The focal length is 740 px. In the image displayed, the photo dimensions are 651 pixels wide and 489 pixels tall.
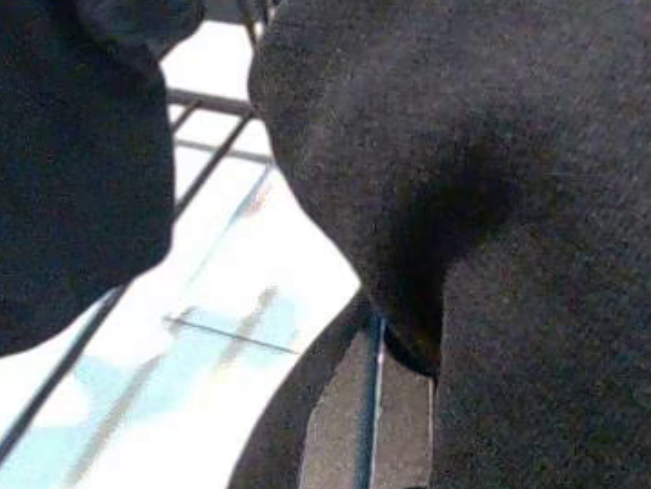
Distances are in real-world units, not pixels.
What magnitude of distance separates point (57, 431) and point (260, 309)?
280mm

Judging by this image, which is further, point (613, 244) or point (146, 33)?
point (146, 33)

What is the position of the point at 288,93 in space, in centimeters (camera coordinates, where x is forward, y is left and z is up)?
(9.0, 0.4, 1.8)

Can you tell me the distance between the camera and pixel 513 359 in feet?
0.20

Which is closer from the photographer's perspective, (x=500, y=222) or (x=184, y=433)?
(x=500, y=222)

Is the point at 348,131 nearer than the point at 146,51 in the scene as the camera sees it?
Yes

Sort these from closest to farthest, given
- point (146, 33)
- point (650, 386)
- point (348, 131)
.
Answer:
point (650, 386) < point (348, 131) < point (146, 33)

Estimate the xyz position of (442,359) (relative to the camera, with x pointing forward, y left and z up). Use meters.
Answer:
(0.068, -0.011, -0.010)

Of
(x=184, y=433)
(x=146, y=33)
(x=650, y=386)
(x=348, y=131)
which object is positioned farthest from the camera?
(x=184, y=433)

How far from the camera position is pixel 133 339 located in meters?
1.02

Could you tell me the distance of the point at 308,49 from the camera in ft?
0.28

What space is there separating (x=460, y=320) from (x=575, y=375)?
0.01 metres

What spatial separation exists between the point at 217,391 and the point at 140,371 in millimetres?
108

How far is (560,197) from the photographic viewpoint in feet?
0.20

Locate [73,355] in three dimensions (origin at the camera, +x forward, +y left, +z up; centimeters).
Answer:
(101.0, 32.1, -14.0)

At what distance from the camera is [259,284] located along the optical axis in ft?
3.40

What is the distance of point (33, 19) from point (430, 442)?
605 millimetres

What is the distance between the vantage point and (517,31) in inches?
2.52

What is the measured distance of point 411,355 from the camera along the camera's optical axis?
0.243 feet

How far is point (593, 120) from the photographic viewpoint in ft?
0.20

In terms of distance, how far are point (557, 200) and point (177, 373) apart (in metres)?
0.96

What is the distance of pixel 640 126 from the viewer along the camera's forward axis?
0.06 m
